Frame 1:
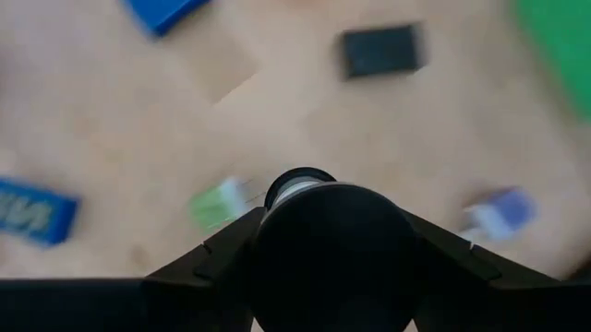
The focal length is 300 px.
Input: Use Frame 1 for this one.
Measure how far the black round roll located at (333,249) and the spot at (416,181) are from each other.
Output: Looks like 18.7 cm.
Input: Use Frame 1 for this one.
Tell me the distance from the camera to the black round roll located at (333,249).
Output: Roughly 7.6 cm.
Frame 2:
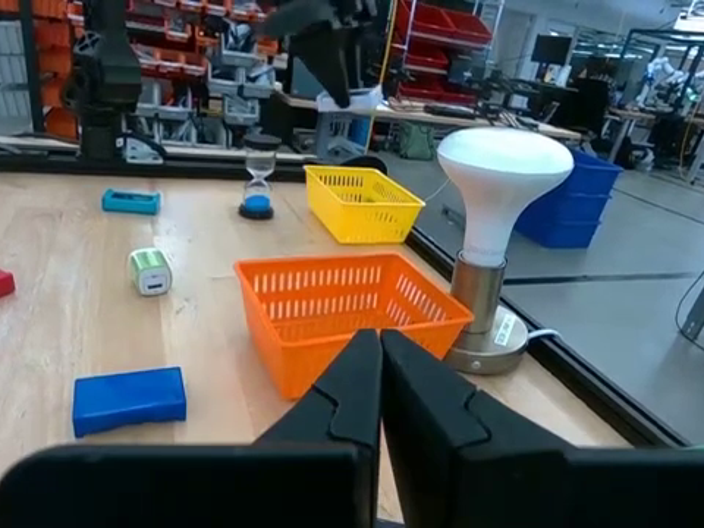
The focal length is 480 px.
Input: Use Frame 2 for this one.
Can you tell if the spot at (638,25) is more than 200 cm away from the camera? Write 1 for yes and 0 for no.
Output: 1
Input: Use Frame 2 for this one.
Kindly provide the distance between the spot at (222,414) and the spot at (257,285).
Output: 10.8 cm
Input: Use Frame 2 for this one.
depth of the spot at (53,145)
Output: 66.1 cm, roughly.
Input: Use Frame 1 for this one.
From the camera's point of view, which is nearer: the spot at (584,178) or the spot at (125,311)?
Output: The spot at (125,311).
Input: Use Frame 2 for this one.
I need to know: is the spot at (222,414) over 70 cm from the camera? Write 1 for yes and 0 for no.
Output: 0
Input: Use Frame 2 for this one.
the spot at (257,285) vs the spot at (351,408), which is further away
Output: The spot at (257,285) lies farther out.
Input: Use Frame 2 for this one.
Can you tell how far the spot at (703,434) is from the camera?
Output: Depth: 165.9 cm.
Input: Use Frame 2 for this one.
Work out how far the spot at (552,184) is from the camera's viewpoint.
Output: Depth: 32.8 cm.
